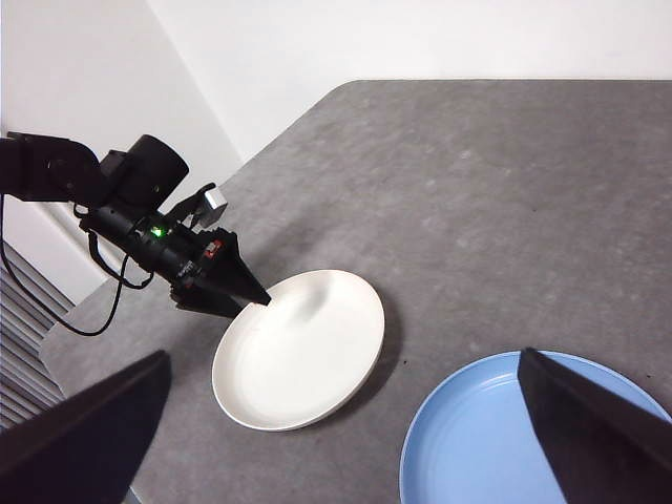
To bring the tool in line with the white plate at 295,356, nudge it left.
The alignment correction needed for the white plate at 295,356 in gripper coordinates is 5.4 cm to the left and 22.6 cm down.
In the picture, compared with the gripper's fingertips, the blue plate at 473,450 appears lower.
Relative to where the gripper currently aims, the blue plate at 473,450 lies 10.2 cm to the right and 21.4 cm down.
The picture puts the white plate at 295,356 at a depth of 52.1 cm.
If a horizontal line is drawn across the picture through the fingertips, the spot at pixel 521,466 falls below it.
